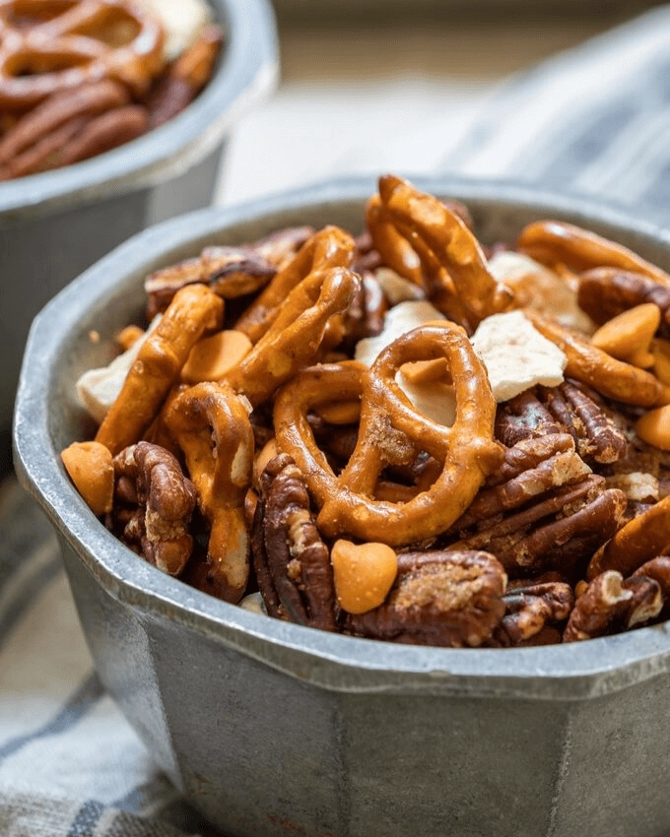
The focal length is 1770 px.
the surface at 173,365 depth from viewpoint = 32.8 cm.
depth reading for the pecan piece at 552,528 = 30.2 cm.
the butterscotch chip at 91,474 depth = 32.0 cm.
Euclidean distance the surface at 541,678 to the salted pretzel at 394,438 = 5.4 cm.
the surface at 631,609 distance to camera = 28.9 cm.
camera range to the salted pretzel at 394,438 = 30.7 cm.
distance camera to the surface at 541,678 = 27.4 cm.
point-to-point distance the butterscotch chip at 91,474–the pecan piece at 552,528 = 8.3 cm.
